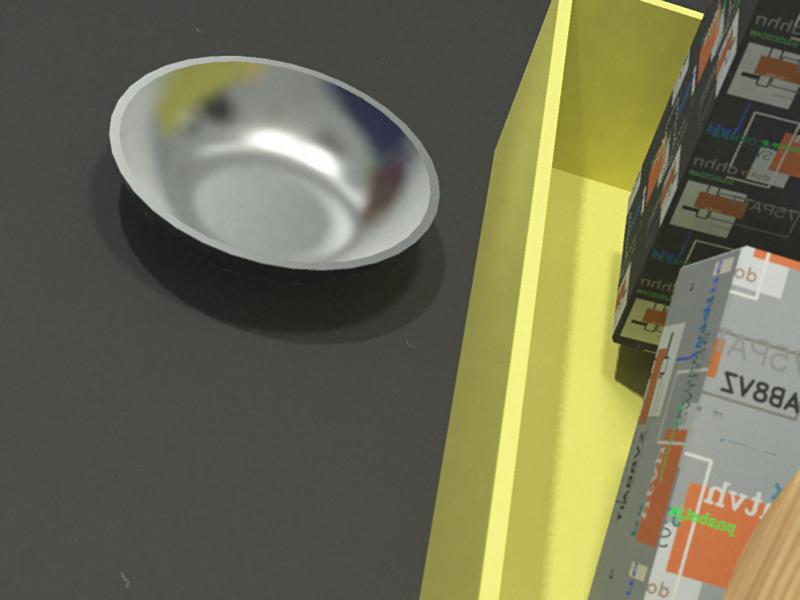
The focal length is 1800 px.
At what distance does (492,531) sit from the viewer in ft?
1.27

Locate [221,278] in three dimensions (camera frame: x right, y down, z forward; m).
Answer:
(-0.054, -0.006, 0.541)

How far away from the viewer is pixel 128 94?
55.3 centimetres

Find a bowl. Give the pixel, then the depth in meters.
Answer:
(272,168), 0.581 meters

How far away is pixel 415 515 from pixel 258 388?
2.33 inches

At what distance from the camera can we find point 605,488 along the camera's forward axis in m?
0.51

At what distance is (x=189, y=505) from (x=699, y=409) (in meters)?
0.14

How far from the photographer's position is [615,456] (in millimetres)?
525

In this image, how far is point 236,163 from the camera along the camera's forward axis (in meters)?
0.58

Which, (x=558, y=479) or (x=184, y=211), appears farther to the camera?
(x=184, y=211)

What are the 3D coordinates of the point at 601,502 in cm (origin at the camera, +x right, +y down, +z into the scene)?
(5.7, 5.7, 50.9)

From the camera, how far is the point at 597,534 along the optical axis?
499 millimetres

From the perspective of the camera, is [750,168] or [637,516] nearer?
[637,516]

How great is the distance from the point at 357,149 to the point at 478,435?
16.2 cm

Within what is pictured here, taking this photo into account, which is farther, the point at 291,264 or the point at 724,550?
the point at 291,264

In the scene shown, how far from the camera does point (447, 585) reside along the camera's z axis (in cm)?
42.5

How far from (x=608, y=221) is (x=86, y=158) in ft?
0.58

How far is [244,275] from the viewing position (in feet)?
1.73
